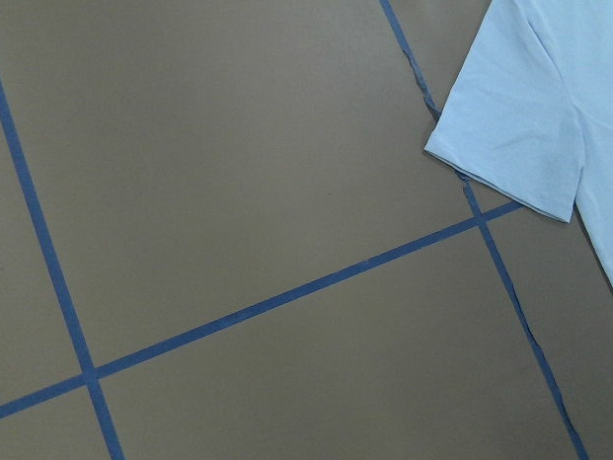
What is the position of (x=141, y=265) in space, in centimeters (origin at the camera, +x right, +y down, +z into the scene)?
(-14.9, 3.2, 41.5)

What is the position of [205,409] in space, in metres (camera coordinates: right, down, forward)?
(-0.088, 0.157, 0.402)

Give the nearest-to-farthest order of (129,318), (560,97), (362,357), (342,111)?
(129,318) → (362,357) → (342,111) → (560,97)

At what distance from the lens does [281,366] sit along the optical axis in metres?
0.420

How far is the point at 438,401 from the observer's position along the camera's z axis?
439 mm

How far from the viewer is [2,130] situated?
1.365 ft

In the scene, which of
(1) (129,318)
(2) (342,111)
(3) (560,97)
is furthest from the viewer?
(3) (560,97)

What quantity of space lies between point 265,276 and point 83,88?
0.814ft

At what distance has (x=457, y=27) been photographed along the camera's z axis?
52.3cm

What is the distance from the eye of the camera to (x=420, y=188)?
1.567ft

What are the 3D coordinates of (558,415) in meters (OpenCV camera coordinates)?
(0.253, 0.186, 0.458)

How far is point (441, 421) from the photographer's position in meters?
0.436

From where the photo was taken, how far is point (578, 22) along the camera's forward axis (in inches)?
21.83

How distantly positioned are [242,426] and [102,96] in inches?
13.11

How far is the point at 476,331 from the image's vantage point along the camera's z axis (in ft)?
1.505

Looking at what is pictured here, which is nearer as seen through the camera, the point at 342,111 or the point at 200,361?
the point at 200,361

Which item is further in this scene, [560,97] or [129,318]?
[560,97]

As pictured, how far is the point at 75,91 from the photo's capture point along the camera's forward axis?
1.424 ft

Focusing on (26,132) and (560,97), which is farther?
(560,97)

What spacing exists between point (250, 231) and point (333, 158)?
11.3 cm

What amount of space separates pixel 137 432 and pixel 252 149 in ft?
0.903

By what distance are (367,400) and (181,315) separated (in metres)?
0.189

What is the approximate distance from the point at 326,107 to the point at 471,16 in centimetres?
21.4
